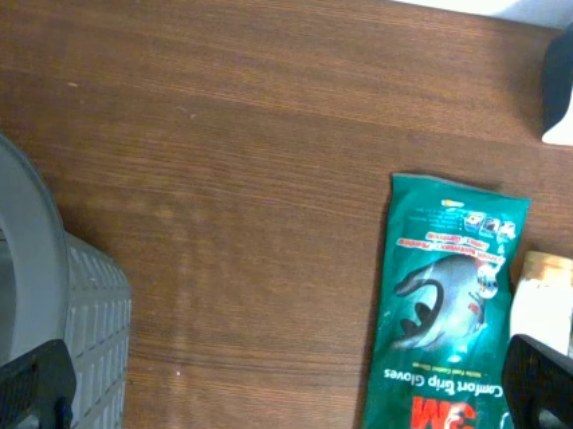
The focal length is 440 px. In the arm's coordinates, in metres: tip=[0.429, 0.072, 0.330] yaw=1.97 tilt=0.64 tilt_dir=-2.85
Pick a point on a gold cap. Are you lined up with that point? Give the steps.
Gold cap: pixel (553, 268)
Spot straight below the gripper: (261, 306)
Error right in the image ≈ 0.275 m
Error up in the image ≈ 0.038 m
Image right, in the arm's axes = (cos(yaw), sin(yaw)) = (cos(1.97), sin(1.97)) = (-0.389, 0.921)
Image up, in the arm's axes = (-sin(yaw), cos(yaw)) = (-0.921, -0.389)
Move = error right × image right + error up × image up = 0.275 × (-0.389, 0.921) + 0.038 × (-0.921, -0.389) = (-0.142, 0.238) m
Target = tip + move = (0.429, 0.072) + (-0.142, 0.238) = (0.287, 0.310) m
Distance to move = √((-0.142)² + 0.238²) = 0.277 m
Lined up (within 0.02 m)? 0.277 ≥ 0.02, so no
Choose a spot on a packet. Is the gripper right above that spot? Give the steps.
Packet: pixel (434, 404)
Spot straight below the gripper: (261, 306)
Error right in the image ≈ 0.163 m
Error up in the image ≈ -0.088 m
Image right, in the arm's axes = (cos(yaw), sin(yaw)) = (cos(1.97), sin(1.97)) = (-0.389, 0.921)
Image up, in the arm's axes = (-sin(yaw), cos(yaw)) = (-0.921, -0.389)
Move = error right × image right + error up × image up = 0.163 × (-0.389, 0.921) + (-0.088) × (-0.921, -0.389) = (0.018, 0.184) m
Target = tip + move = (0.429, 0.072) + (0.018, 0.184) = (0.447, 0.256) m
Distance to move = √(0.018² + 0.184²) = 0.185 m
Lined up (within 0.02 m)? 0.185 ≥ 0.02, so no
